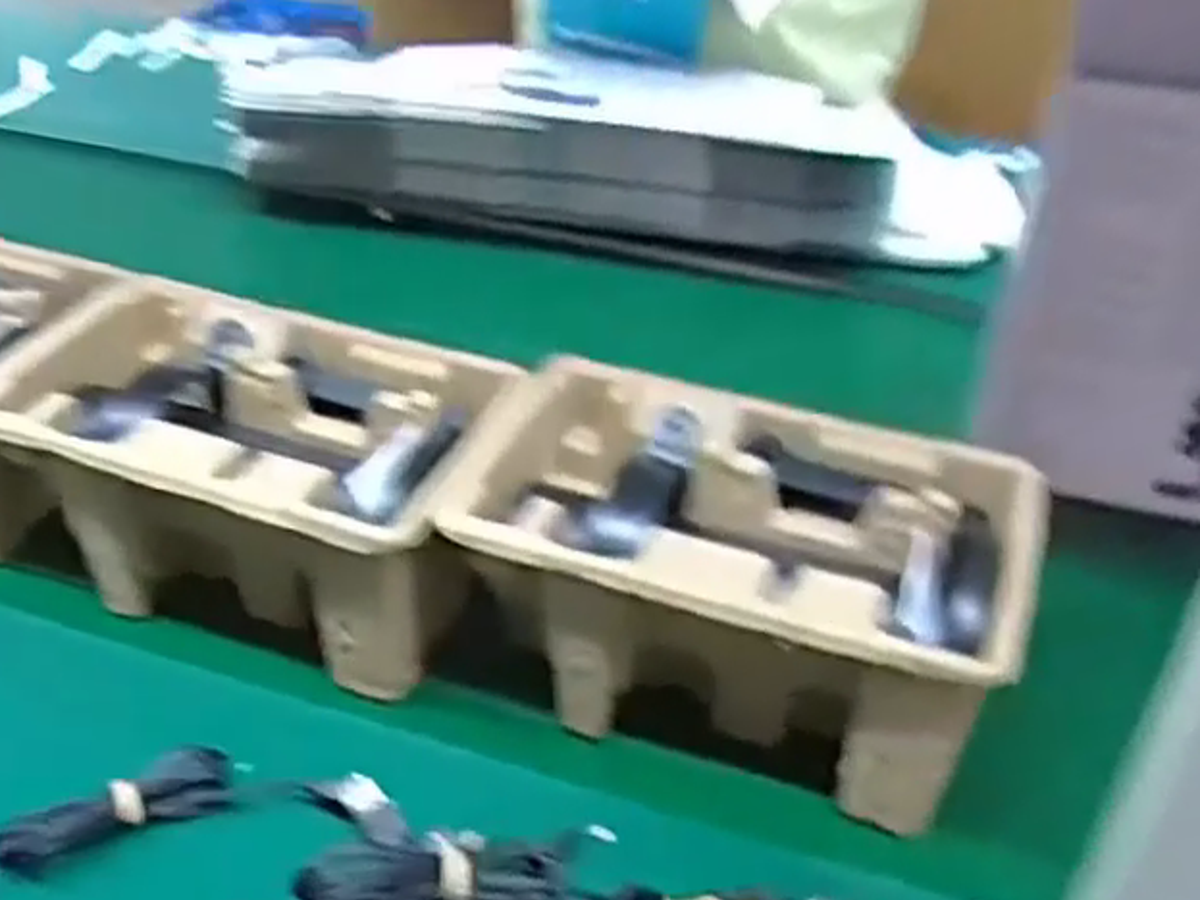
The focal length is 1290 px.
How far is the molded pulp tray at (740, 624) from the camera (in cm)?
57.2
